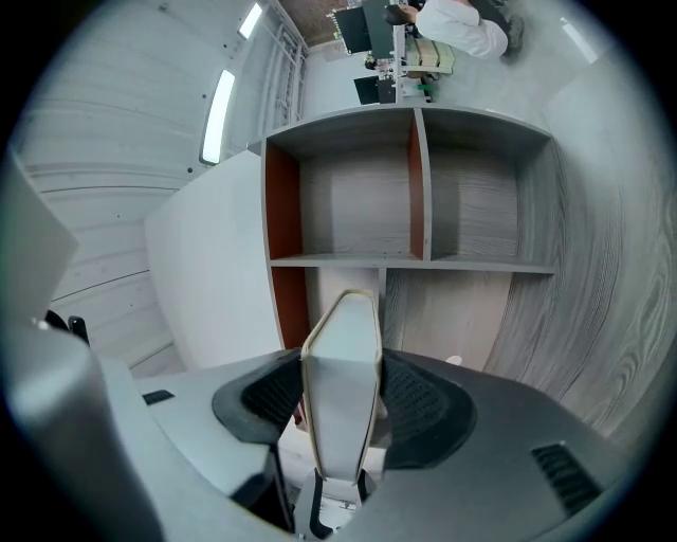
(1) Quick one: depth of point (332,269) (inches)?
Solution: around 15.7 in
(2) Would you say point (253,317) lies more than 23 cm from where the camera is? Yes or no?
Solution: yes
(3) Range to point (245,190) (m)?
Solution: around 0.421 m
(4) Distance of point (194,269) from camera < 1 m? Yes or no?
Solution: yes
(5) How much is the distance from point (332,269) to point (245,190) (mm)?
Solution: around 372 mm
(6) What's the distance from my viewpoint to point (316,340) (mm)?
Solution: around 102 mm
